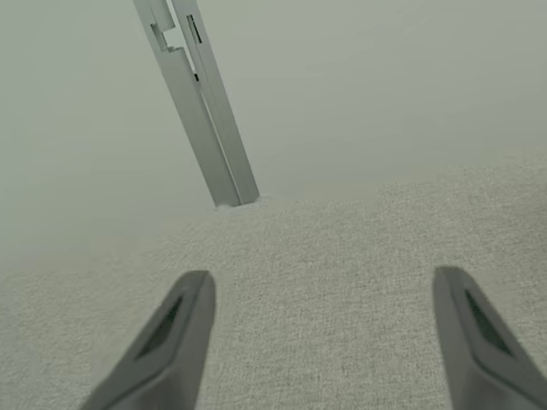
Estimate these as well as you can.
- the spot at pixel x=201, y=125 camera distance: 78 cm
- the spot at pixel x=93, y=62 distance to camera: 76 cm
- distance from camera to the spot at pixel x=482, y=387: 8 cm
- lens-to-spot at pixel x=506, y=357 distance: 8 cm
